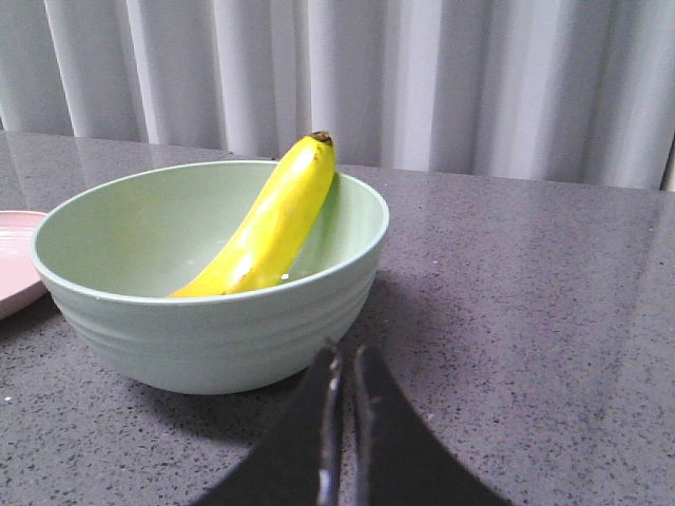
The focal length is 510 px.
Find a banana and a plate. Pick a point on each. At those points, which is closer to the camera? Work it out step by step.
Banana: at (261, 252), depth: about 33.4 cm
Plate: at (15, 260), depth: about 43.8 cm
Compare the depths: 33.4 < 43.8
Closer: banana
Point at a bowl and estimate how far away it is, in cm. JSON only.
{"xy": [128, 241], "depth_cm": 35.3}
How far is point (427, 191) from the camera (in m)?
0.609
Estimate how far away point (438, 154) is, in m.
0.671
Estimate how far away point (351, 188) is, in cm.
35.2
